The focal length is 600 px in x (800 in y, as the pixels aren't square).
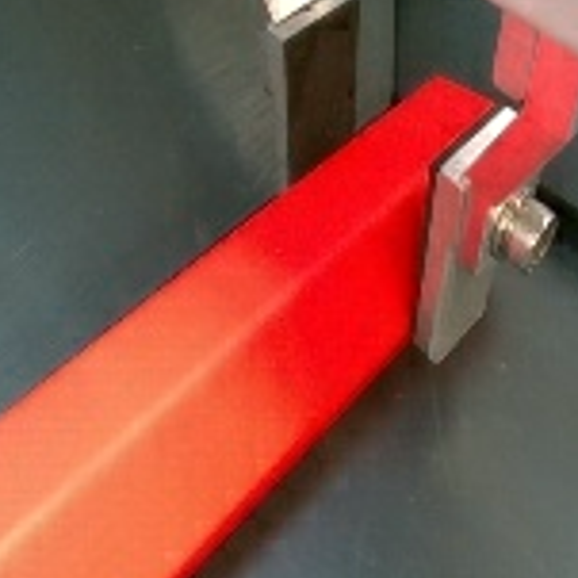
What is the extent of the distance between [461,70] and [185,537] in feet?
0.461

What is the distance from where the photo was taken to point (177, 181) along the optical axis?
0.169 m

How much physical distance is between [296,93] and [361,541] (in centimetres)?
7.8

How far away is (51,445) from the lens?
10.7cm

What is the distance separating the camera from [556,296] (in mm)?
164

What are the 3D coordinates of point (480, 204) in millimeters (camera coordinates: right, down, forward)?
(39, -13, 122)

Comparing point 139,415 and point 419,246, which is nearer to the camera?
point 139,415

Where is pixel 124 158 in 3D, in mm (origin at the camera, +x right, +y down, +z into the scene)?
(-42, -25, 163)

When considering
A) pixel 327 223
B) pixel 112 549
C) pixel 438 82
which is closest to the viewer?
pixel 112 549

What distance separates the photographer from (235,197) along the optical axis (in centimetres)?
17.8

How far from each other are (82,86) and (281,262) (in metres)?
0.069

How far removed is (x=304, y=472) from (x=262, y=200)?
0.069m

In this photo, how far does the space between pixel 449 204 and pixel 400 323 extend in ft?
0.097

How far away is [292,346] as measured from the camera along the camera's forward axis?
124mm

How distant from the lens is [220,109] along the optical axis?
0.177 meters

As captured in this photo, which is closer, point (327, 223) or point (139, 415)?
point (139, 415)

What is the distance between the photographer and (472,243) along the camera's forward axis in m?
0.126

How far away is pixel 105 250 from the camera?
159 mm

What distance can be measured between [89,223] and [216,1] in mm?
61

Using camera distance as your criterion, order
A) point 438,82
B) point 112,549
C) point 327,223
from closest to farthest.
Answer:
1. point 112,549
2. point 327,223
3. point 438,82

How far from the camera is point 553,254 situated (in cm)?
17.4

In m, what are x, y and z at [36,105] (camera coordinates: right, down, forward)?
(-0.061, -0.033, 0.154)

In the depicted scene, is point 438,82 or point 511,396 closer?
point 511,396
